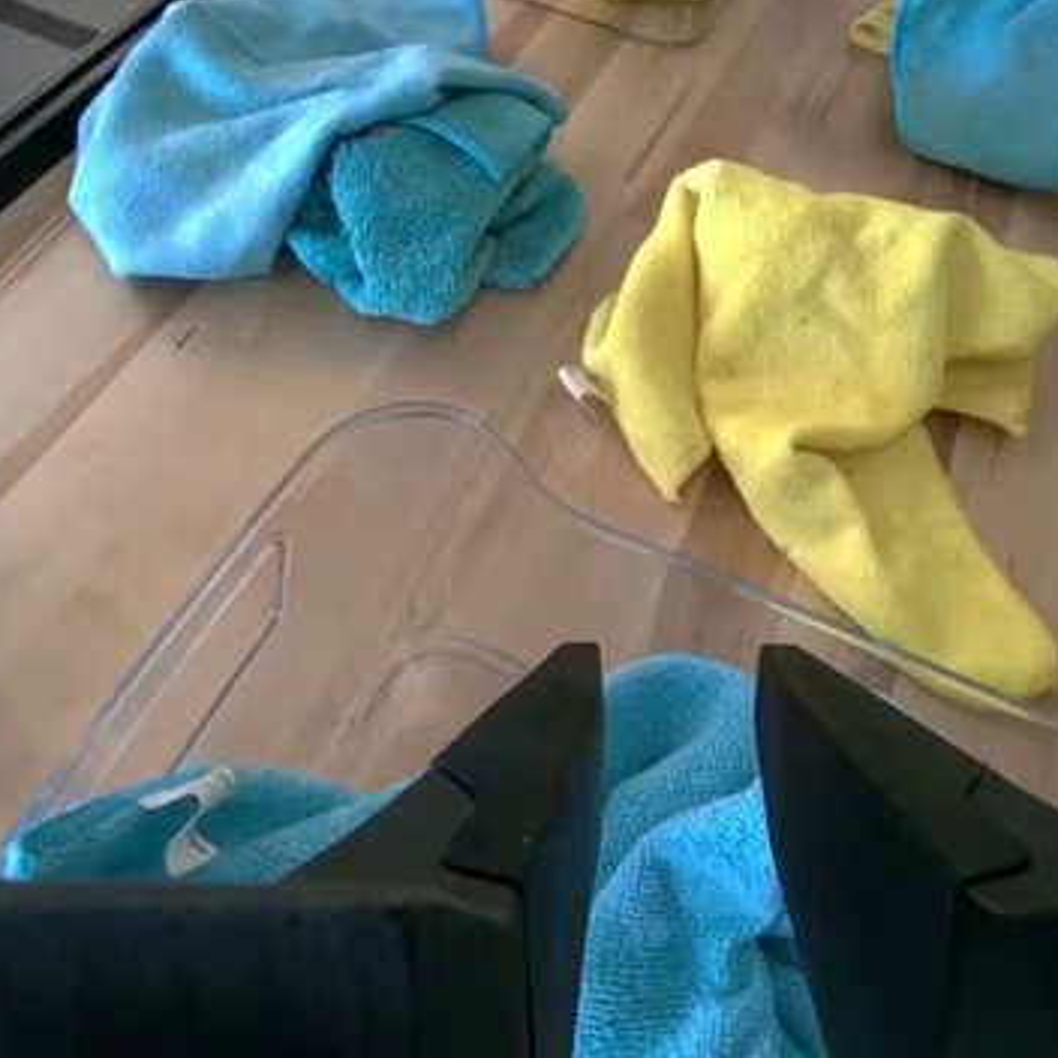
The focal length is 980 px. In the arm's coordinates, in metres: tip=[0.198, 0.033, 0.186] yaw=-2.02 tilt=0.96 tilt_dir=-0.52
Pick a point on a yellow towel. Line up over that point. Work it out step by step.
Yellow towel: at (813, 317)
Where the gripper would land: (572, 999)
Offset right in the picture ≈ 0.088 m
Offset up in the picture ≈ 0.238 m
Picture right, in the arm's axes = (cos(yaw), sin(yaw)) = (cos(-2.02), sin(-2.02)) = (-0.434, -0.901)
Picture up, in the arm's axes = (-sin(yaw), cos(yaw)) = (0.901, -0.434)
Move = offset right × picture right + offset up × picture up = 0.088 × (-0.434, -0.901) + 0.238 × (0.901, -0.434) = (0.176, -0.183) m
Goal = tip + move = (0.198, 0.033) + (0.176, -0.183) = (0.374, -0.150) m
Length of the move = √(0.176² + (-0.183)²) = 0.254 m
Lined up before moving (within 0.02 m)? 0.254 ≥ 0.02, so no
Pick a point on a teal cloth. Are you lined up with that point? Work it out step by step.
Teal cloth: at (692, 969)
Where the gripper would land: (572, 999)
Offset right in the picture ≈ 0.026 m
Offset up in the picture ≈ -0.001 m
Picture right, in the arm's axes = (cos(yaw), sin(yaw)) = (cos(-2.02), sin(-2.02)) = (-0.434, -0.901)
Picture up, in the arm's axes = (-sin(yaw), cos(yaw)) = (0.901, -0.434)
Move = offset right × picture right + offset up × picture up = 0.026 × (-0.434, -0.901) + (-0.001) × (0.901, -0.434) = (-0.012, -0.023) m
Goal = tip + move = (0.198, 0.033) + (-0.012, -0.023) = (0.186, 0.010) m
Length of the move = √((-0.012)² + (-0.023)²) = 0.026 m
Lined up (within 0.02 m)? 0.026 ≥ 0.02, so no
